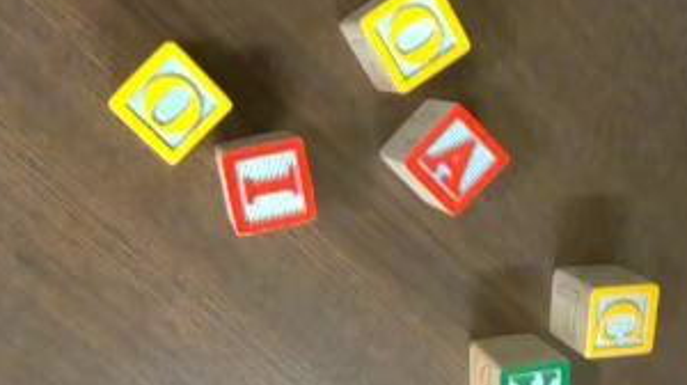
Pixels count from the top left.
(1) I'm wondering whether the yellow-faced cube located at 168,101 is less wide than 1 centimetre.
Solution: No.
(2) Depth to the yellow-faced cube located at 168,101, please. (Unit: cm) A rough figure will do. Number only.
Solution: 25
